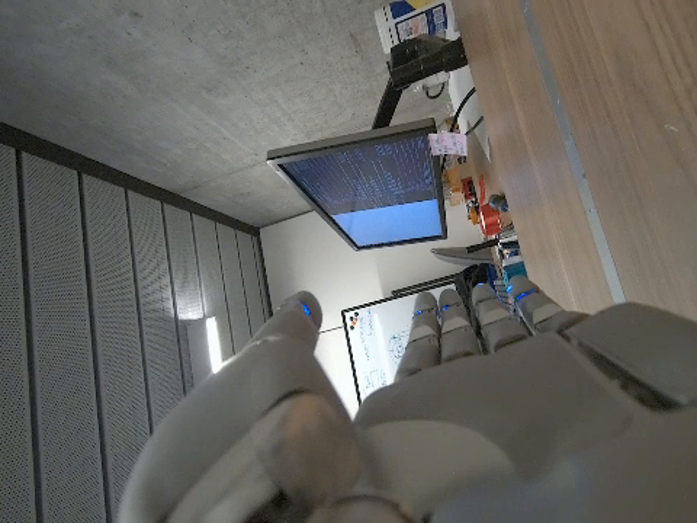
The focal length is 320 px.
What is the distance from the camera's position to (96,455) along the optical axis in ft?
4.44

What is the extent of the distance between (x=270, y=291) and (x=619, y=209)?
2653 mm

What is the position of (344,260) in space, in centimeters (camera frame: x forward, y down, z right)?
(258.6, 0.0, -1.1)

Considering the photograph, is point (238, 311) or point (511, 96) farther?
point (238, 311)

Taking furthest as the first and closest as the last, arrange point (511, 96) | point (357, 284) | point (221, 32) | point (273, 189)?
point (357, 284), point (273, 189), point (221, 32), point (511, 96)

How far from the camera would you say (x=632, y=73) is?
15.7 centimetres

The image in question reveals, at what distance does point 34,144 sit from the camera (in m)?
1.48

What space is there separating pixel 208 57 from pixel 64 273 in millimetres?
957

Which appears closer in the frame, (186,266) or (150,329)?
(150,329)

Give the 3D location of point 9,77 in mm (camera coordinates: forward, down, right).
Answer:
(1238, -542, -1080)

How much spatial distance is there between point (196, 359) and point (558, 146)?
193.8 centimetres

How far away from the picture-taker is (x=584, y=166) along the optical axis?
22.7cm

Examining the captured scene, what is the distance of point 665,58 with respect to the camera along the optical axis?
13.4cm

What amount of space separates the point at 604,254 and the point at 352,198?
70.8 centimetres

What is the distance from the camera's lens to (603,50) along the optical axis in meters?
0.18

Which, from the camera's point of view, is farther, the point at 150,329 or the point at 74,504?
the point at 150,329

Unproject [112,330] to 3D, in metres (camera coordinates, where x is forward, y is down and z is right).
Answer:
(1.533, 0.279, -0.999)

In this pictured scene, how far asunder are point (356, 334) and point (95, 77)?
1.61 metres

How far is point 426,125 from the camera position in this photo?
0.63m

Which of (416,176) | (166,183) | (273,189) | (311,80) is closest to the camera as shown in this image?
(416,176)

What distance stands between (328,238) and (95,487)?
5.943ft

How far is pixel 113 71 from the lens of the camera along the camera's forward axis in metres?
1.26

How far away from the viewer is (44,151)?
1505 millimetres
